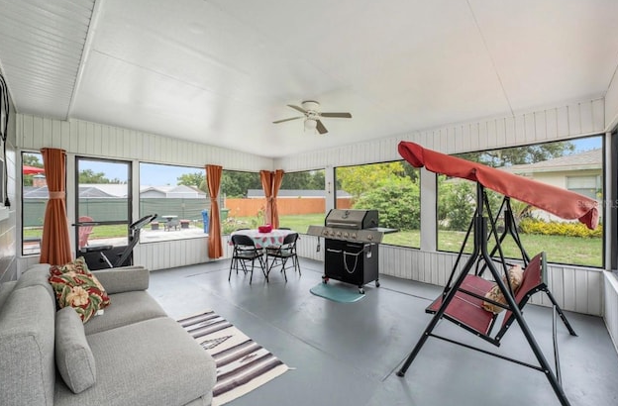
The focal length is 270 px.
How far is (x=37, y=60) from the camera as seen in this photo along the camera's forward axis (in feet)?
7.64

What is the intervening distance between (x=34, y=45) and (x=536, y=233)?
616 centimetres

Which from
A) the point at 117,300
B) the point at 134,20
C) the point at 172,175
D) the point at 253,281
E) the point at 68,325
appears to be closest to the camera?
the point at 68,325

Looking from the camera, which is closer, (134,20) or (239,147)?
(134,20)

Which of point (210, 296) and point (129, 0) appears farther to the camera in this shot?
point (210, 296)

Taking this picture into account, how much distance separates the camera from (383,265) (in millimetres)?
5142

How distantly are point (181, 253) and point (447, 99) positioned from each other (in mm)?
5321

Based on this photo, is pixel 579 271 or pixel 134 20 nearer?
pixel 134 20

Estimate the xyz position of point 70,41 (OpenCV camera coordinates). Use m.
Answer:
(-1.80, -1.23, 2.04)

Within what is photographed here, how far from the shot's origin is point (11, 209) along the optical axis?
3.06m

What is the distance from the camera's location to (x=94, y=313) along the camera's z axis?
210cm

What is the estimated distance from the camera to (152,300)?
8.19 ft

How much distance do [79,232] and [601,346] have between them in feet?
22.3

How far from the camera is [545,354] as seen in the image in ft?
8.13

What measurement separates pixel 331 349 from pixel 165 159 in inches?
182

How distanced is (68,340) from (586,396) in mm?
3272

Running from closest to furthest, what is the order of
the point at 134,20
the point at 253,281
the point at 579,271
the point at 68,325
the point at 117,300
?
the point at 68,325, the point at 134,20, the point at 117,300, the point at 579,271, the point at 253,281

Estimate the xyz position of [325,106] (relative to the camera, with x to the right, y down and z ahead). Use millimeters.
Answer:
(209, -1235, 3488)

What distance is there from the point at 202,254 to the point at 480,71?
5.62 metres

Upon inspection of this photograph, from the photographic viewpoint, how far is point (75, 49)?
2162mm

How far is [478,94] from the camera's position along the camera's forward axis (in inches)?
121

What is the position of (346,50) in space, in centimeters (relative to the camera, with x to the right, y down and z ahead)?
(30, -126, 224)

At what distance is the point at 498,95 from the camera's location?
307 cm
